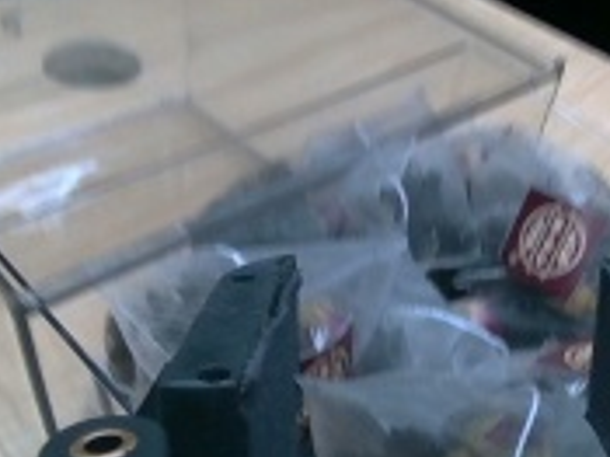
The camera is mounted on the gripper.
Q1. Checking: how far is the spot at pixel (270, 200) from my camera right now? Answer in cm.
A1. 15.3 cm

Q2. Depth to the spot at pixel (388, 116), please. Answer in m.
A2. 0.187 m

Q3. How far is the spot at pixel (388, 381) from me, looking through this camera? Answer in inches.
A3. 4.9 in

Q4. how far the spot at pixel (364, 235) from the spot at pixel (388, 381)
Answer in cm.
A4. 4.0 cm

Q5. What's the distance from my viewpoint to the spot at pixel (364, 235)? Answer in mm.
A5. 156 mm

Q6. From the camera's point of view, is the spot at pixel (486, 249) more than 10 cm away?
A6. yes

